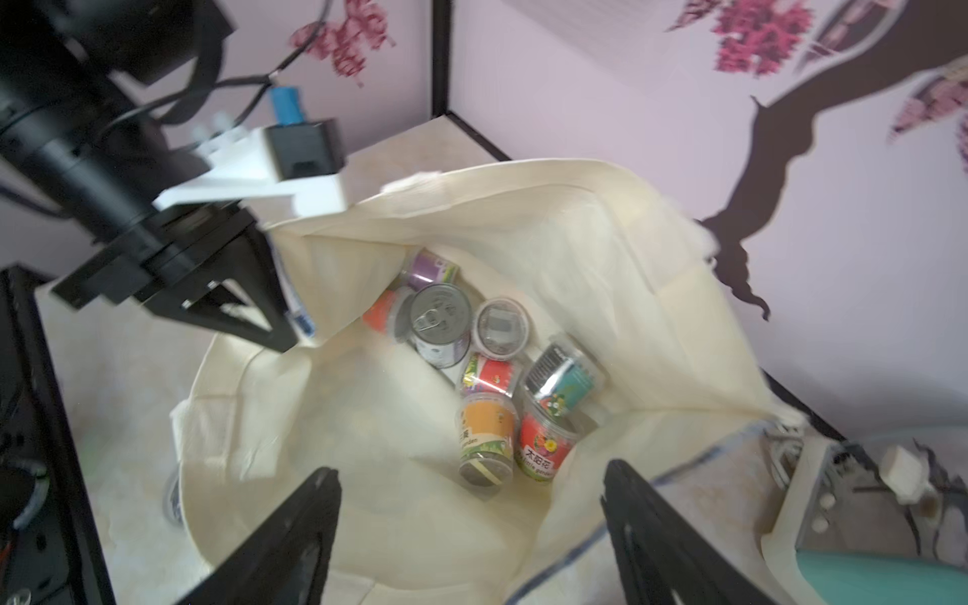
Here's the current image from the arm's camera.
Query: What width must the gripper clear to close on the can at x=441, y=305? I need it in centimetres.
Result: 6.9 centimetres
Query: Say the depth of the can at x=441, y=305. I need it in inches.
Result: 16.1 inches
